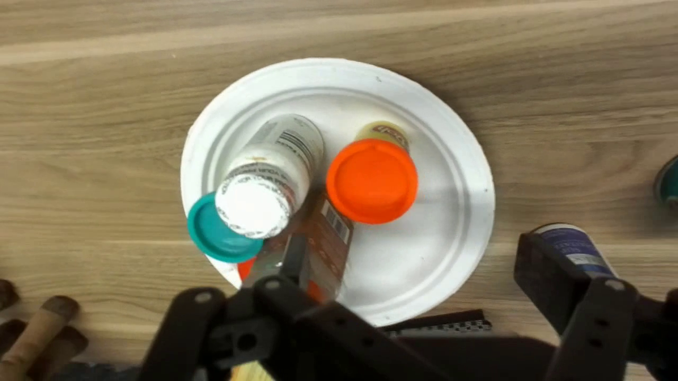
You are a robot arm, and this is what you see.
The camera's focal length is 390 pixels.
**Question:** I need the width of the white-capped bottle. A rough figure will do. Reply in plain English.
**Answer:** A gripper closing on the white-capped bottle needs an opening of about 42 mm.

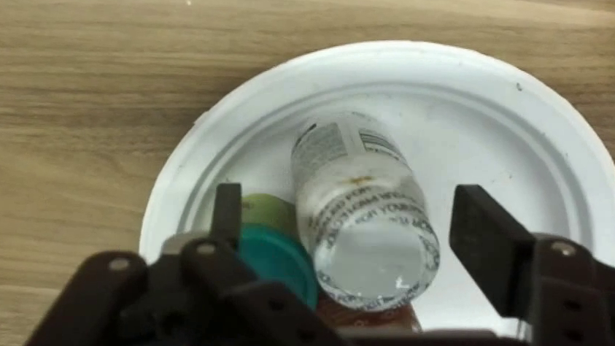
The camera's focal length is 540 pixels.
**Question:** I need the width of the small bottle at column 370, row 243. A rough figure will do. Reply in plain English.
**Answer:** A gripper closing on the small bottle at column 370, row 243 needs an opening of about 44 mm.

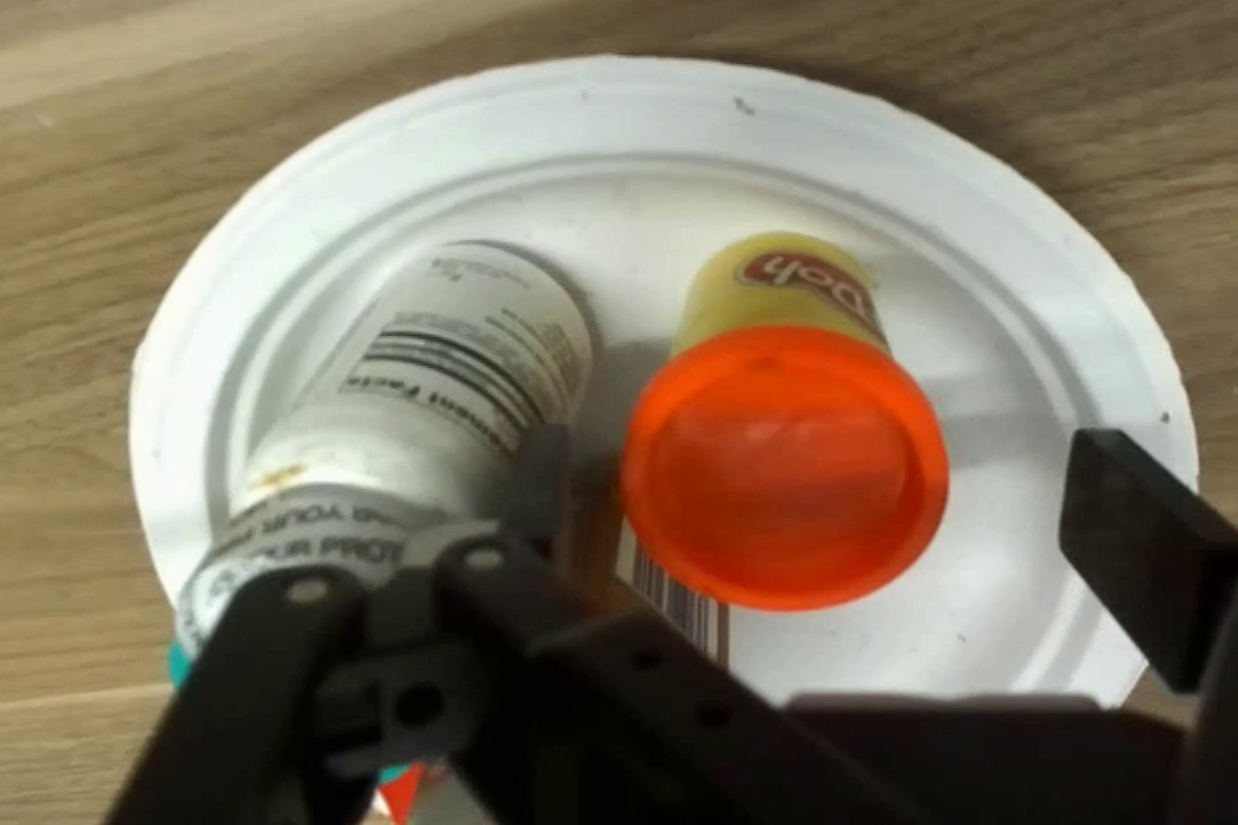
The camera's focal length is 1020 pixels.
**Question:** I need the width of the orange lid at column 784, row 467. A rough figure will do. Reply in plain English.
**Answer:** A gripper closing on the orange lid at column 784, row 467 needs an opening of about 50 mm.

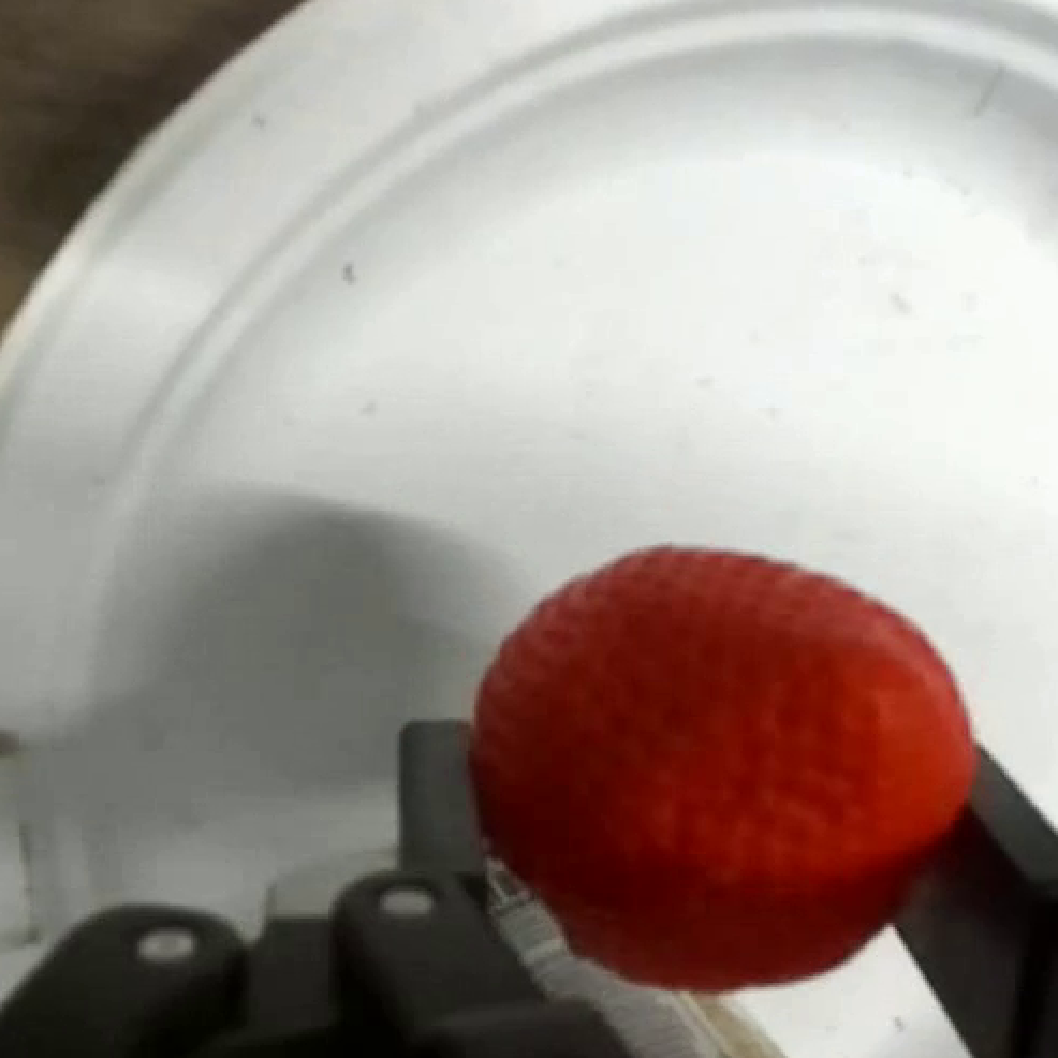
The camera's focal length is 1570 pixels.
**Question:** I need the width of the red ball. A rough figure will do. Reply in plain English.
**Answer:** A gripper closing on the red ball needs an opening of about 42 mm.

